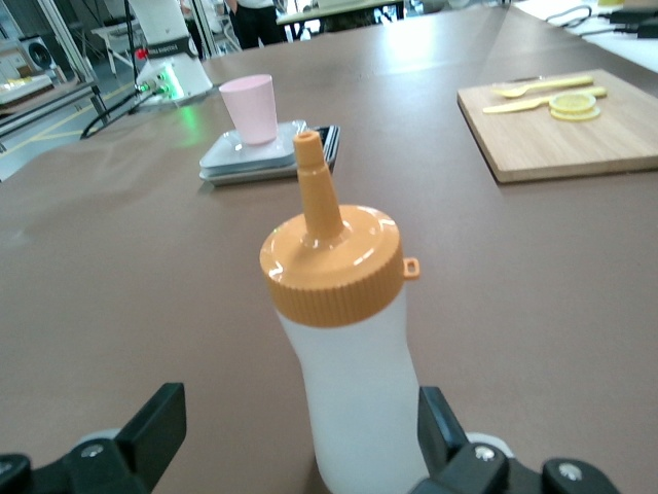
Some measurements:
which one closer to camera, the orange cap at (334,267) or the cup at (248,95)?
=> The orange cap is nearer the lens.
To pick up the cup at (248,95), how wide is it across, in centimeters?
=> About 6.6 cm, judging by the image.
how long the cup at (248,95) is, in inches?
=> close to 4.0 in
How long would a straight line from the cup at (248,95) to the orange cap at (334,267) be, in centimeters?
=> About 47.8 cm, straight-line.
